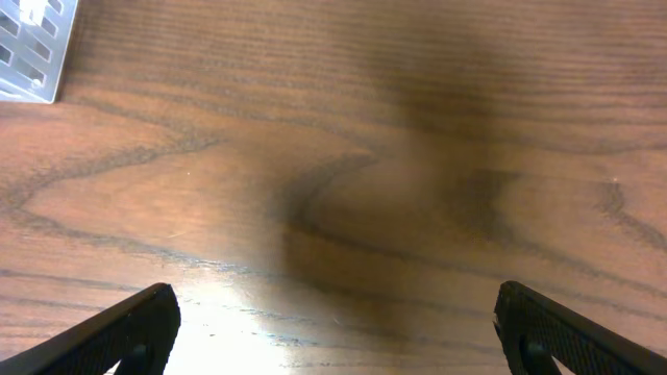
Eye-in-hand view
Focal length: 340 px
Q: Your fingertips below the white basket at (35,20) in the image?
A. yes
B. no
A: A
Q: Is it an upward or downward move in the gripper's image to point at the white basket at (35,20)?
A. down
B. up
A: B
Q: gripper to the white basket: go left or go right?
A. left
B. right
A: A
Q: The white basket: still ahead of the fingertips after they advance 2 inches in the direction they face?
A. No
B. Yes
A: B
